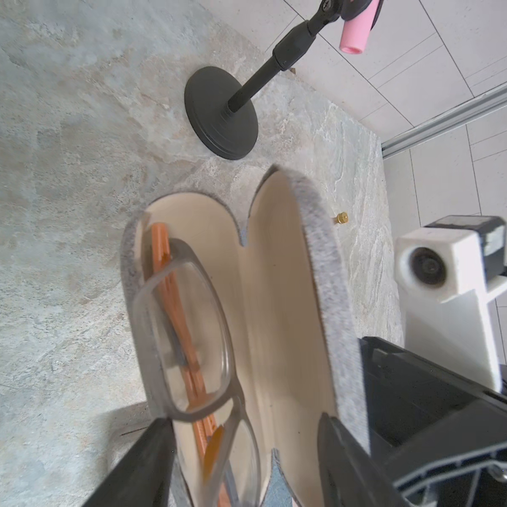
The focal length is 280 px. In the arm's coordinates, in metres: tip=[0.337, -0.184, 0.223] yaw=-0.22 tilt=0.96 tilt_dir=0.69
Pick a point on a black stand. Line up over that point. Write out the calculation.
Black stand: at (224, 122)
Spot straight below the gripper: (91, 373)
Error right in the picture ≈ 0.118 m
Error up in the picture ≈ 0.286 m
Picture right, in the arm's axes = (cos(yaw), sin(yaw)) = (cos(-0.22), sin(-0.22)) = (0.976, -0.218)
Picture up, in the arm's axes = (-sin(yaw), cos(yaw)) = (0.218, 0.976)
Move = error right · picture right + error up · picture up = 0.118 · (0.976, -0.218) + 0.286 · (0.218, 0.976) = (0.178, 0.253) m
New position = tip + move = (0.337, -0.184) + (0.178, 0.253) = (0.515, 0.069) m
Length of the move = √(0.178² + 0.253²) = 0.309 m
Lined up before the move (within 0.02 m)? 0.309 ≥ 0.02, so no
